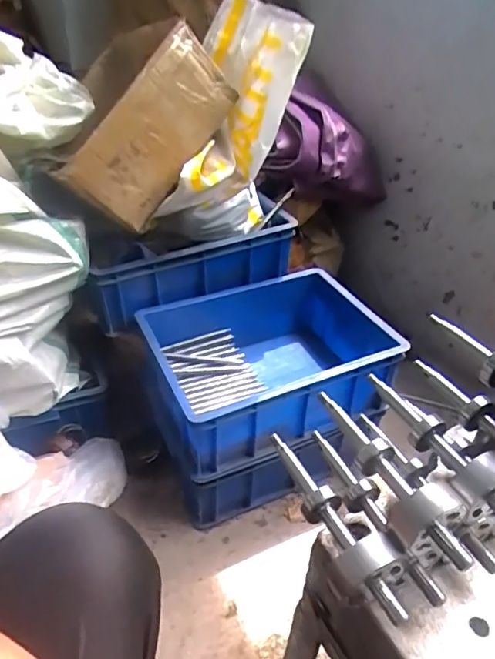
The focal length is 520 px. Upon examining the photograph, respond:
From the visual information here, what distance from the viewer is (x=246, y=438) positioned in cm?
81.5

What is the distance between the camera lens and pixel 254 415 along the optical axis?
78.0cm

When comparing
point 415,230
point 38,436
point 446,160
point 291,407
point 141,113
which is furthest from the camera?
point 415,230

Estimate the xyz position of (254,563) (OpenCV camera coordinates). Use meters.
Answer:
(0.012, 0.388, 0.853)

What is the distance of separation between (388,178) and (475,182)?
0.200 metres

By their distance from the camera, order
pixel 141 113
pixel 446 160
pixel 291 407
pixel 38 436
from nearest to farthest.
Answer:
pixel 141 113
pixel 291 407
pixel 38 436
pixel 446 160

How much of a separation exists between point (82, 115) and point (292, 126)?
0.396 m

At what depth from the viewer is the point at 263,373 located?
3.356 feet

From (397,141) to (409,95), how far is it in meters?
0.100

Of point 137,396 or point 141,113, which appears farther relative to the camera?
point 137,396

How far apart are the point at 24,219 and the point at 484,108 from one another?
91.0 centimetres

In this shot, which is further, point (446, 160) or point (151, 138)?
point (446, 160)

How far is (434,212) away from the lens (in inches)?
46.02

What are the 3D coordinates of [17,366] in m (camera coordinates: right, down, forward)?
(-0.373, 0.061, 0.837)

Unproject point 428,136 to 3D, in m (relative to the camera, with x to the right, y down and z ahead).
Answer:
(0.390, -0.416, 1.112)

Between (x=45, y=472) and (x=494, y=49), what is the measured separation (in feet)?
3.634

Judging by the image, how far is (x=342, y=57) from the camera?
1.210m

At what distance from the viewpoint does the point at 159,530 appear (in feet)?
2.918

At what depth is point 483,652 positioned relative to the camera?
0.361m

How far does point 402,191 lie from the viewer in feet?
4.057

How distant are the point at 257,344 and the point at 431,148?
570mm

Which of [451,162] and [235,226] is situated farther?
[451,162]

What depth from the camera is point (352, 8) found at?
1100 mm
